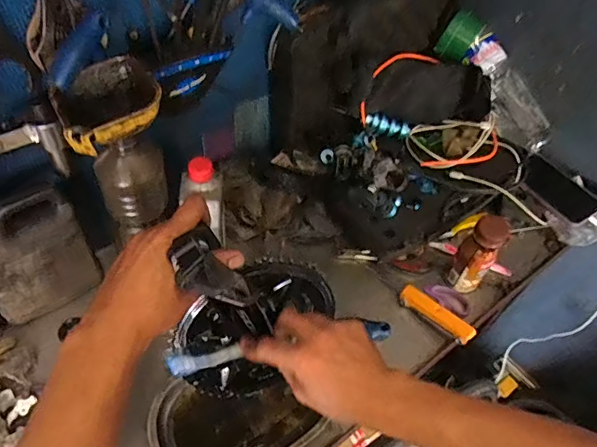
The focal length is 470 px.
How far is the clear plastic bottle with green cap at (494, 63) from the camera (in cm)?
83.2
